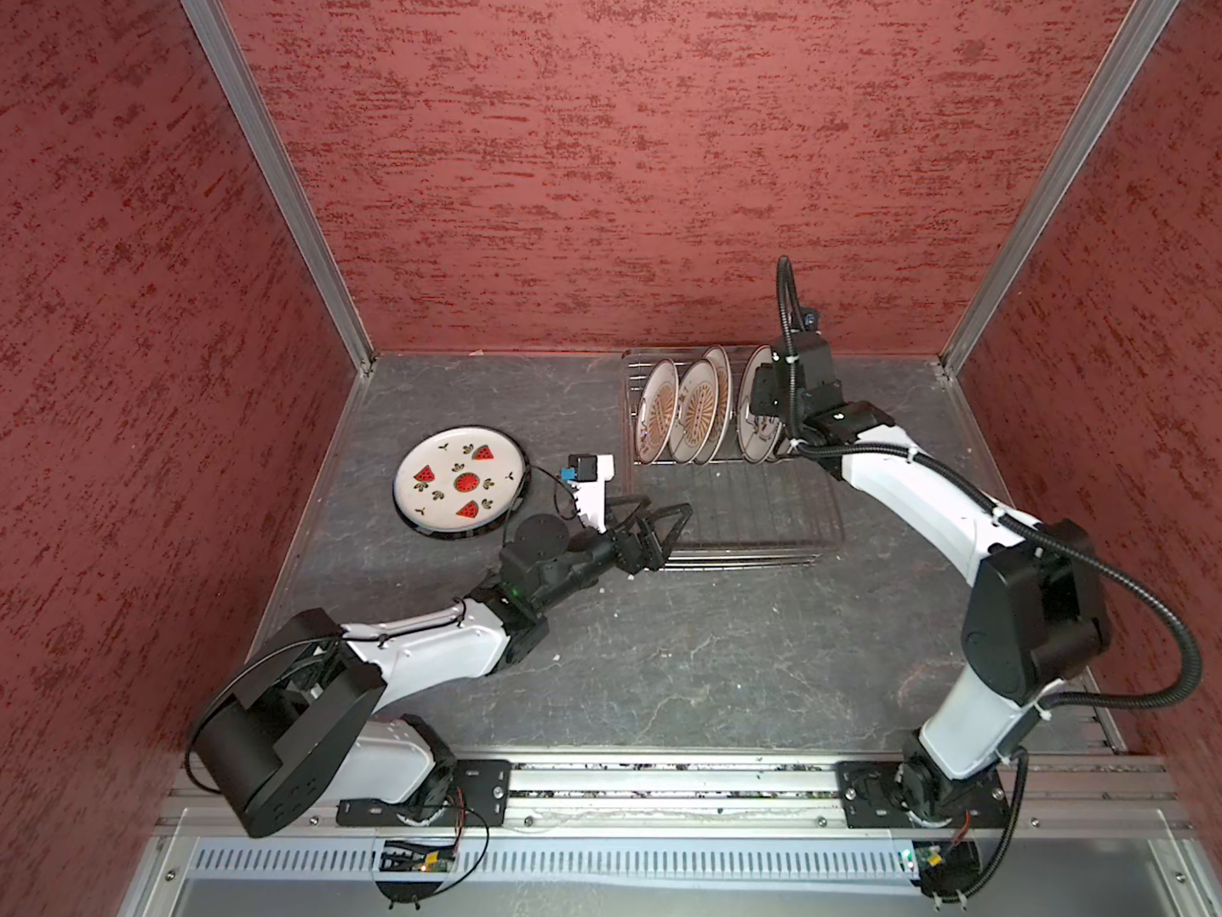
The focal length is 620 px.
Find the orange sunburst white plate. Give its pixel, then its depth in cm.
(655, 416), 109.3 cm
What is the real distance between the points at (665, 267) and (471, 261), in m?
0.352
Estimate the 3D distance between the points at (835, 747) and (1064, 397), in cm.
65.2
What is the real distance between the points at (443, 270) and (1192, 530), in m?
1.162
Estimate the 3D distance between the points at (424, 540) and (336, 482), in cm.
22.2
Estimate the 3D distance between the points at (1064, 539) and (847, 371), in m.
0.788
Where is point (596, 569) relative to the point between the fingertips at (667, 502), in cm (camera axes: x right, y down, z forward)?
-8.7, 6.6, -7.7
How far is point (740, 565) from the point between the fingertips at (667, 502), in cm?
22.7
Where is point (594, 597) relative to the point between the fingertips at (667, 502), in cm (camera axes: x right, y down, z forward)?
-10.2, 16.0, 13.2
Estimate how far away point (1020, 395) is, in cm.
108.5
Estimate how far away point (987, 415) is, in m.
1.181
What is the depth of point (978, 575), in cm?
48.5
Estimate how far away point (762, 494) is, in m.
1.022
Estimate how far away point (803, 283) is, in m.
1.137
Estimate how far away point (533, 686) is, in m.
0.842
